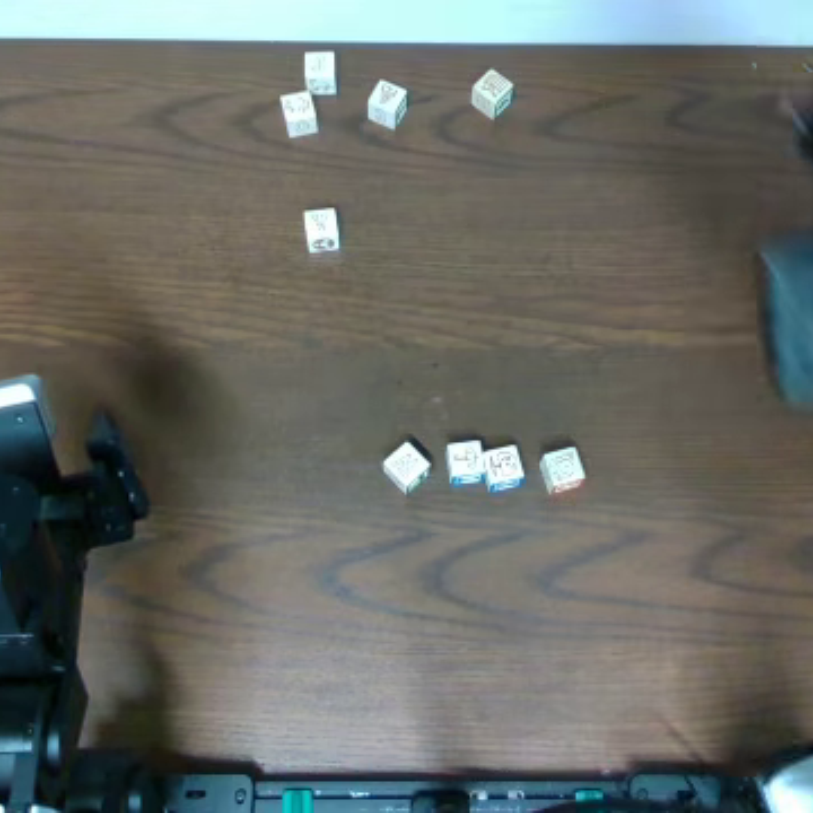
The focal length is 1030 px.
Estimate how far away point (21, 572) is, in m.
0.541
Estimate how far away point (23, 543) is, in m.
0.533
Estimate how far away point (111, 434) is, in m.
0.670
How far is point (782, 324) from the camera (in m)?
0.470
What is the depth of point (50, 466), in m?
0.661
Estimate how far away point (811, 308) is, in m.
0.467
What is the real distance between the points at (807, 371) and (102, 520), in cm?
43.9
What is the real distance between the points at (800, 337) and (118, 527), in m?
0.437
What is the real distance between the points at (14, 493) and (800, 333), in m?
0.405
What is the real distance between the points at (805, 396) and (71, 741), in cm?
41.8
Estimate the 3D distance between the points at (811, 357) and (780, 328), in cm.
2.1
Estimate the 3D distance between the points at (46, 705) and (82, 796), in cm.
17.8
